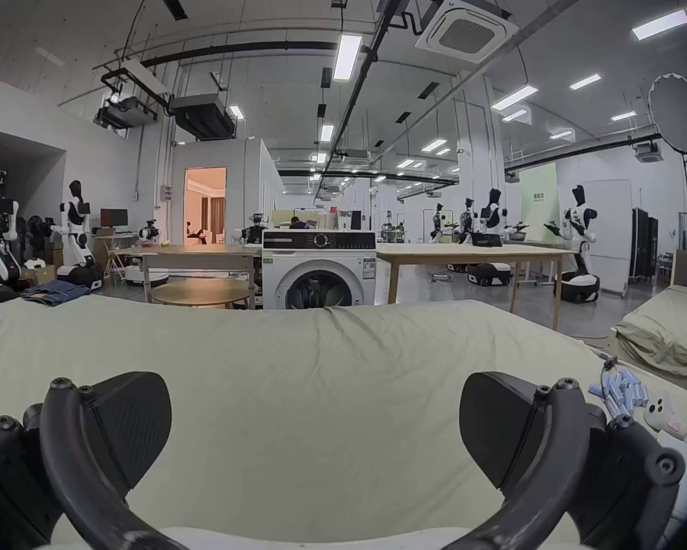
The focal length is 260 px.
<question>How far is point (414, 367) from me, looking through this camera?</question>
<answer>around 0.507 meters</answer>
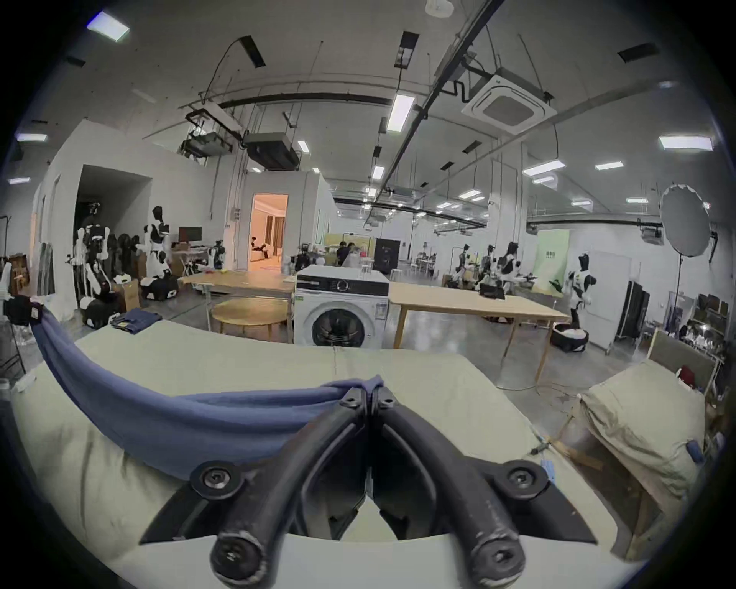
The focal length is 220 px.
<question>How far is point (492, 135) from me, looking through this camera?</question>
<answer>around 4.854 meters</answer>
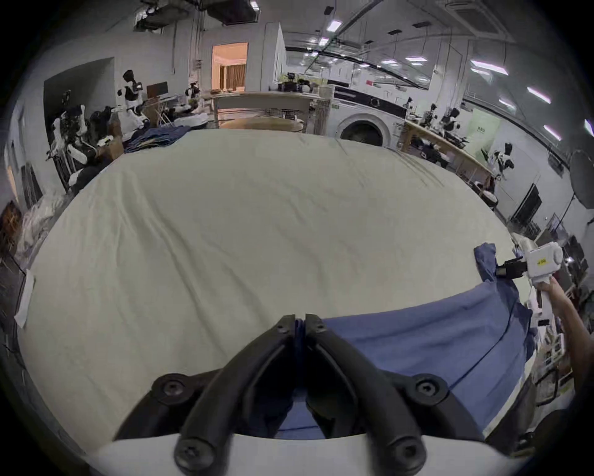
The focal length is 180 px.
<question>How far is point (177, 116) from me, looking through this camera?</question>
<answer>around 2.326 meters</answer>
